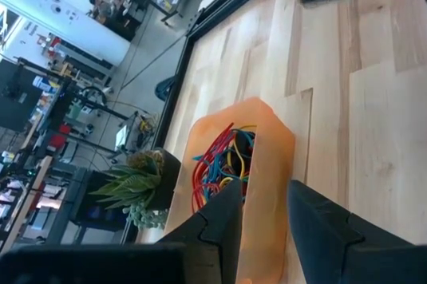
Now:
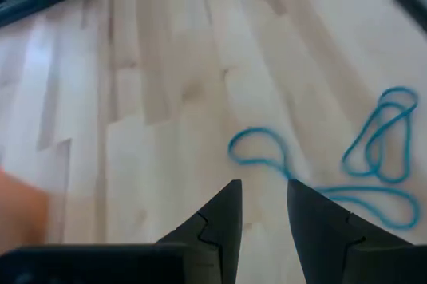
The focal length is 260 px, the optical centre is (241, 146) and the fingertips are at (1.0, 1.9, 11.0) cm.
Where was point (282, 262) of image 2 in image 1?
out of view
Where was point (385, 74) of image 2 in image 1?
out of view
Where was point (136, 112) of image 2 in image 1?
[382, 58]
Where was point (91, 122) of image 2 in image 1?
[332, 71]
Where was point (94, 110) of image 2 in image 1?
[336, 59]
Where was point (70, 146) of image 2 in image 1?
[312, 94]
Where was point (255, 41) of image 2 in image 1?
out of view
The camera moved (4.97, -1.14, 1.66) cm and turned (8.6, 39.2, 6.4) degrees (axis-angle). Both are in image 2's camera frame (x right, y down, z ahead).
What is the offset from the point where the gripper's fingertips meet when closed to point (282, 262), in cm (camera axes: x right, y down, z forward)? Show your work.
Same point in image 1: out of view, so can't triangulate
Estimated depth ≈ 17.7 cm
Right of the camera = (x − centre x) × depth / focal length = (282 − 241) × 17.7 / 260 = 2.8 cm
Down from the camera = (y − centre y) × depth / focal length = (262 − 146) × 17.7 / 260 = 7.9 cm
From the fingertips = (right, down, depth) − fingertips = (2.8, 7.9, 17.7) − (1.0, 1.9, 11.0) = (1.8, 6.0, 6.7) cm
Would the fingertips close on that exact spot? no
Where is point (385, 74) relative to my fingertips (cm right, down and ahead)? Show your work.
Same point in image 1: out of view, so can't triangulate
Estimated depth ≈ 22.0 cm
Right of the camera = (x − centre x) × depth / focal length = (385 − 241) × 22.0 / 260 = 12.2 cm
Down from the camera = (y − centre y) × depth / focal length = (74 − 146) × 22.0 / 260 = -6.1 cm
From the fingertips = (right, down, depth) − fingertips = (12.2, -6.1, 22.0) − (1.0, 1.9, 11.0) = (11.2, -8.0, 11.0) cm
Would the fingertips close on that exact spot? no
